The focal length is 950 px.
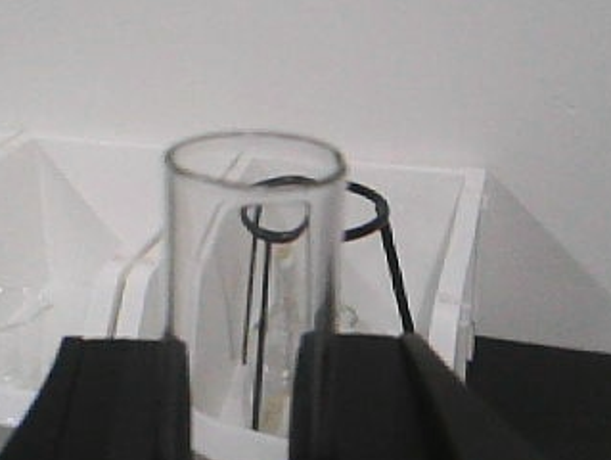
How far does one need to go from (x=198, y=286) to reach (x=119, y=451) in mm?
34

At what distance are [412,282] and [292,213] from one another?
1.574 feet

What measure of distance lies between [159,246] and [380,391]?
1.367 ft

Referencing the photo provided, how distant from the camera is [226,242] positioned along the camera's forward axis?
125 millimetres

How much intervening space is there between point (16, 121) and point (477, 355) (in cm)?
34.9

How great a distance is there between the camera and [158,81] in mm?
617

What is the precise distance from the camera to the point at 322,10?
0.573m

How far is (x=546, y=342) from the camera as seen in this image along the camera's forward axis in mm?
626

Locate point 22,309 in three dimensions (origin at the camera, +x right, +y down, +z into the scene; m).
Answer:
(-0.188, 0.053, 0.628)

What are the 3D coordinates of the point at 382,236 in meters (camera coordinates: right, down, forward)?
(0.041, 0.003, 0.509)

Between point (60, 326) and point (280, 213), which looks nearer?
point (280, 213)

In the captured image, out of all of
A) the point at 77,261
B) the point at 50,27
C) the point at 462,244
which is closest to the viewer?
the point at 462,244

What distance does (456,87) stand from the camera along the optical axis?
0.574m

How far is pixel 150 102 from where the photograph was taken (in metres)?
0.624

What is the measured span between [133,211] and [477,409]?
563 mm

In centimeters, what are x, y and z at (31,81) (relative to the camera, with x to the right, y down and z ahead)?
(-18.8, -10.2, 63.8)

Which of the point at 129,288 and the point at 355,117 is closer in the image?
the point at 129,288

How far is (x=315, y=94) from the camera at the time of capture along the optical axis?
59.6cm

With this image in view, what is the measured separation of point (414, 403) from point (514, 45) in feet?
1.580

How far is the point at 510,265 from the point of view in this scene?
0.612 meters

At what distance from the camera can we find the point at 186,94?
616 millimetres

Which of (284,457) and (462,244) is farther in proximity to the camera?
(462,244)

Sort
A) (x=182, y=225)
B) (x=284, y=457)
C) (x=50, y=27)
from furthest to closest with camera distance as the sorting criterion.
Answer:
(x=50, y=27) → (x=284, y=457) → (x=182, y=225)
